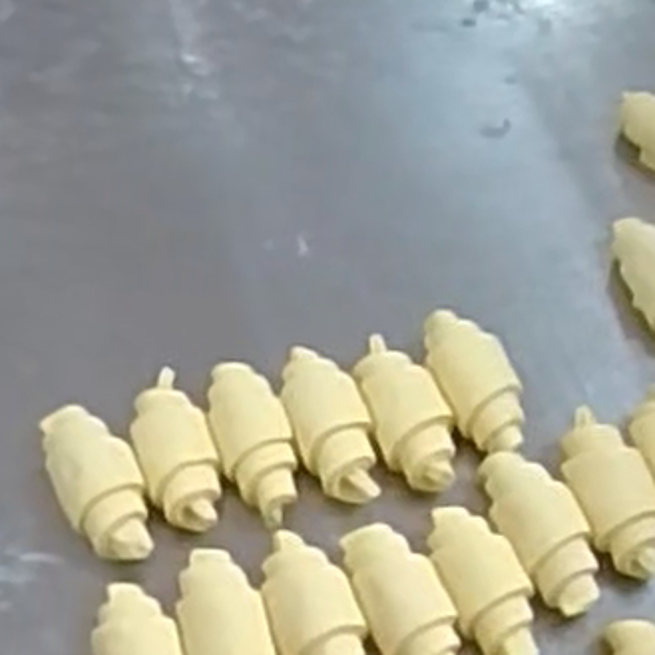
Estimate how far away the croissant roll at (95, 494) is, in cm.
61.5
